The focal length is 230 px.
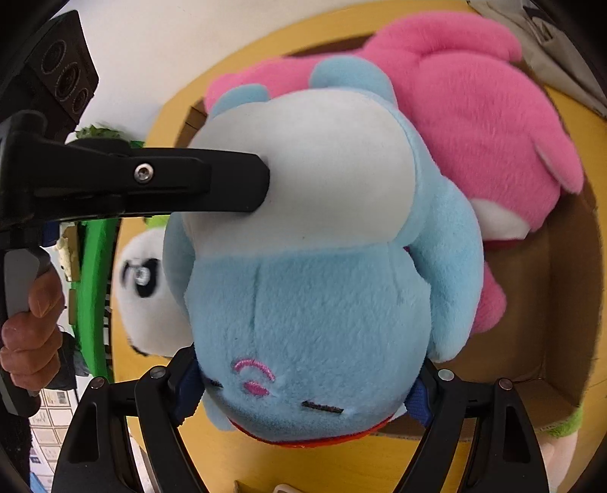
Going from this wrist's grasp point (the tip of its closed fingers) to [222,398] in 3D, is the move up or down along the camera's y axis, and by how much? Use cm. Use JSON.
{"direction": "down", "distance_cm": 2.1}

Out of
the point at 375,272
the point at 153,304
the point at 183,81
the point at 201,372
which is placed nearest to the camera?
the point at 375,272

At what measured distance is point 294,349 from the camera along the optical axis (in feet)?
0.210

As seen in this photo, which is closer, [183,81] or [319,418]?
[319,418]

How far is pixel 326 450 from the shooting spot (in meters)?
0.191

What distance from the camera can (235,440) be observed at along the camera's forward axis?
0.249 metres

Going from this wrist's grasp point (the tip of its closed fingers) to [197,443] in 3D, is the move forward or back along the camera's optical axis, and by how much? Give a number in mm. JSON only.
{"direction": "forward", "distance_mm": 152}

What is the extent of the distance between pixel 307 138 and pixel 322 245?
3.3 cm

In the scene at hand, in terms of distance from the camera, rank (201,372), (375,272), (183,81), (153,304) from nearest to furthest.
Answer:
(375,272)
(201,372)
(153,304)
(183,81)

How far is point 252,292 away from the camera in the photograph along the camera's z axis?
68 millimetres

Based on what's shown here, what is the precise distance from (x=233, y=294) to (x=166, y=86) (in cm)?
95.0

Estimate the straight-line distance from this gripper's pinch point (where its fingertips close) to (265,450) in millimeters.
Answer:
237

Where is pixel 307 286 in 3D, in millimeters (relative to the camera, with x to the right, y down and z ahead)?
(2, 8, 64)

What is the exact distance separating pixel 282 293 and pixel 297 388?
3.1 cm

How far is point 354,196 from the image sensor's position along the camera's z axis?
0.062 meters

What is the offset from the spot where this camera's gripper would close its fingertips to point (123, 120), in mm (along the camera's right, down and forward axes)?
(-820, -673, 564)

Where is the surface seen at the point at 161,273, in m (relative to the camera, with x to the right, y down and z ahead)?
(-0.112, 0.012, 0.162)

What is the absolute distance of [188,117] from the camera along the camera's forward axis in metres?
0.273

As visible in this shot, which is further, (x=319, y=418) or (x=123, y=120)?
(x=123, y=120)

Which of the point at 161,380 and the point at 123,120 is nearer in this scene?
the point at 161,380

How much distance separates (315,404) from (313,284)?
42 mm

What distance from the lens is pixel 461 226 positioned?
0.223 ft

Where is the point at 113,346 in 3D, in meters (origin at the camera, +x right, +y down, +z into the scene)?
(-0.561, 0.260, 0.489)

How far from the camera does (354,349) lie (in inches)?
2.39

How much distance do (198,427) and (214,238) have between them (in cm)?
38.9

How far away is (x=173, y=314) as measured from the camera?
0.160 metres

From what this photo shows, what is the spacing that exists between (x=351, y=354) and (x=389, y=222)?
0.039 metres
